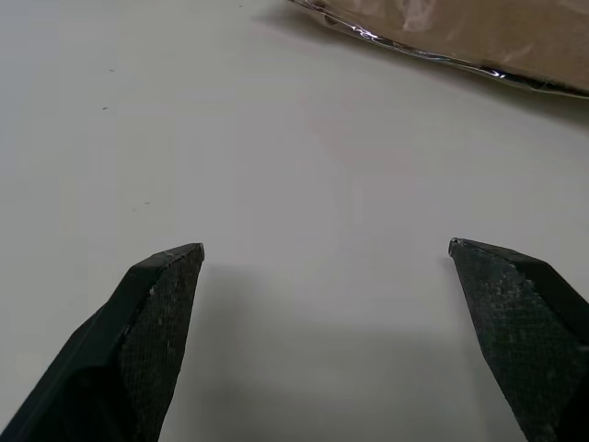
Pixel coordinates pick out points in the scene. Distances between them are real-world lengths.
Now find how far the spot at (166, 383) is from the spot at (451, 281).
80 millimetres
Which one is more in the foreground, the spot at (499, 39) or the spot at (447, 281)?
The spot at (447, 281)
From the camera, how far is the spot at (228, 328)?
103 millimetres
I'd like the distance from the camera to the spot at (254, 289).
112 millimetres
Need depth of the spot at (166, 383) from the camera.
74 millimetres
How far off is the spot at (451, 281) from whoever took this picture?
104 millimetres
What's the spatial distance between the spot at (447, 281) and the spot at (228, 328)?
64 millimetres
